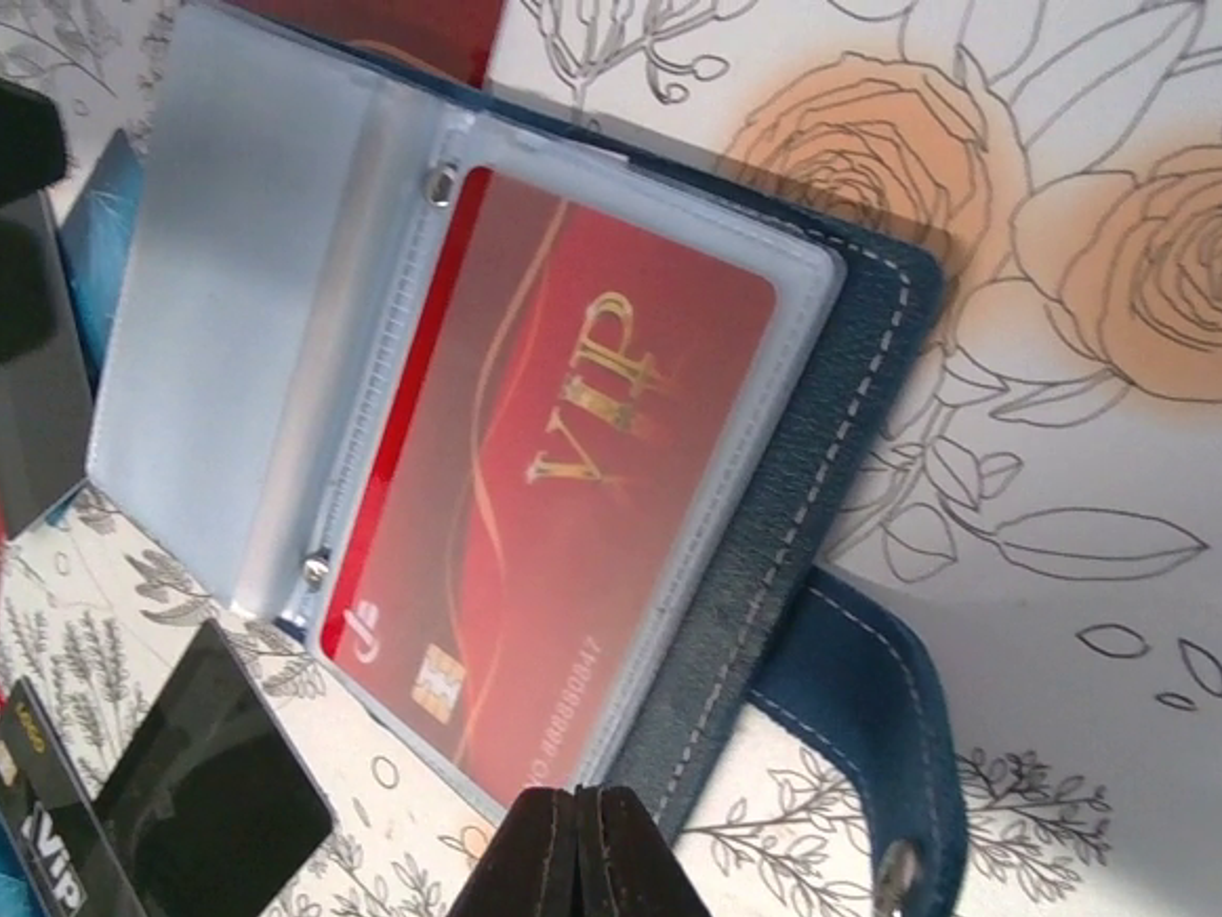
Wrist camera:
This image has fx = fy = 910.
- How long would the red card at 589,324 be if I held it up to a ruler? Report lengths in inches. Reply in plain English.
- Physically, the red card at 589,324 is about 3.3in in length.
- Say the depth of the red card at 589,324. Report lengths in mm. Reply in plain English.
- The red card at 589,324 is at a depth of 123mm.
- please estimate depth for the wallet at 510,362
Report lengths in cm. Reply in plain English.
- Relative to the camera, the wallet at 510,362 sits at a depth of 13.1cm.
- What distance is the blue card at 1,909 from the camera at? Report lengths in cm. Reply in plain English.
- The distance between the lens and the blue card at 1,909 is 25.8cm.
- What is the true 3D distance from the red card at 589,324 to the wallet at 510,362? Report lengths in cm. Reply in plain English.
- The red card at 589,324 and the wallet at 510,362 sit about 1.4cm from each other.
